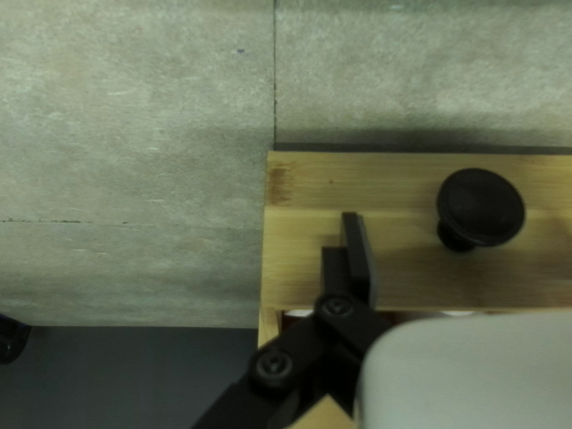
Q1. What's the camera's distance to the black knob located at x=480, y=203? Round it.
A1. 0.16 meters

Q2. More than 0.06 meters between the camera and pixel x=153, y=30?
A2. yes

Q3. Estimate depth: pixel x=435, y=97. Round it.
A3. 0.17 meters

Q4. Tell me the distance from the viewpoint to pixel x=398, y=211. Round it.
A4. 0.18 meters

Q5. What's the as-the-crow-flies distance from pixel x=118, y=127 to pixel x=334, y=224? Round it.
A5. 0.10 meters

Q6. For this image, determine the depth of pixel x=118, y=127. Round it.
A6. 0.19 meters

